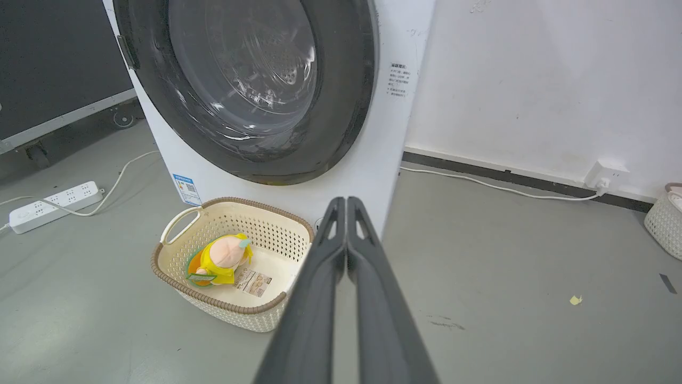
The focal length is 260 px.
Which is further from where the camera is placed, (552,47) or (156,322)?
(552,47)

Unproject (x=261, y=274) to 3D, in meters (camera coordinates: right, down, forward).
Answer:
(-0.196, 0.210, 0.652)

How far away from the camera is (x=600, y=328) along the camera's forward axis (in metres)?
0.58

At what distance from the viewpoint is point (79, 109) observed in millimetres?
1001

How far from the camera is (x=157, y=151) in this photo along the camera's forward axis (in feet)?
3.59

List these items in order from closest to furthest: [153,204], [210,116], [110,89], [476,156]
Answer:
[210,116] < [153,204] < [476,156] < [110,89]

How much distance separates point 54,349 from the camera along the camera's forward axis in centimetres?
50.0

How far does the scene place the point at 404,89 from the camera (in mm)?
399

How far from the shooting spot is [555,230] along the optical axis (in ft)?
2.68

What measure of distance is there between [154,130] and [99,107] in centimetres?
72.0

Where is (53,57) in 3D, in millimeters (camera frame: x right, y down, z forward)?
(-1020, -468, 868)

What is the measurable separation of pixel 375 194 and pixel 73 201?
37.56 inches

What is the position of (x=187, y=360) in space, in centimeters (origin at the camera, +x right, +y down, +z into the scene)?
(-30.0, 33.8, 50.4)

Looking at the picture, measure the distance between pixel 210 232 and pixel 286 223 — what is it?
197 mm

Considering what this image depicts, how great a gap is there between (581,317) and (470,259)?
0.900 ft

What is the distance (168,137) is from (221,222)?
0.25 meters

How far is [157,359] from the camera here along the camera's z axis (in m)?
0.50

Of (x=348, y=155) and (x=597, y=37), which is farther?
(x=597, y=37)

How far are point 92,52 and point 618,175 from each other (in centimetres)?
195.4

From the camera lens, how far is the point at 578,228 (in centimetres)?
82.7

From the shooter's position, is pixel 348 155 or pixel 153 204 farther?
pixel 153 204

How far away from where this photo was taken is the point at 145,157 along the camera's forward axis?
105.2 centimetres

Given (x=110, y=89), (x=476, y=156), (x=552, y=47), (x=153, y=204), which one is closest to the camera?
(x=552, y=47)
